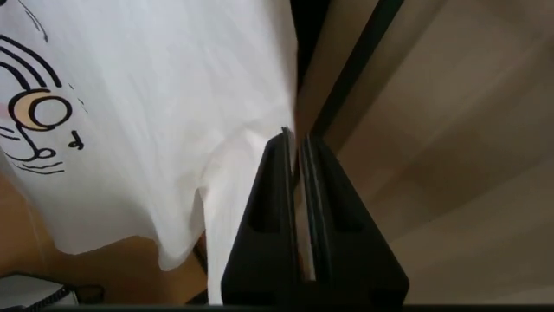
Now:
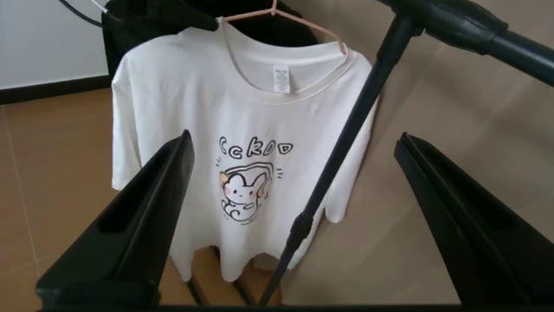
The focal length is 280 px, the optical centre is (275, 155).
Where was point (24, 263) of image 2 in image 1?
[13, 198]
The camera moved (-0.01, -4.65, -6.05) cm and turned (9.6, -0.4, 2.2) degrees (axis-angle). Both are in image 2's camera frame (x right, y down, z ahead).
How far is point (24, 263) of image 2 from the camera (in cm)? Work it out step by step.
Match in image 1: (13, 198)
Lens distortion: small
Corrected for the turn = (13, 198) rotated by (-9.6, 0.4, -2.2) degrees = (8, 258)
Parallax in x = 8 − 24 = -16 px
Pixels from centre = 8 − 275 = -267 px
Depth = (focal length × move right − pixels from centre × move ahead) / parallax = (280 × (-0.01) − (-267) × (-6.05)) / (-16) = (-2.8 − 1615.35) / (-16) = -1618.15 / (-16) = 101.1 cm
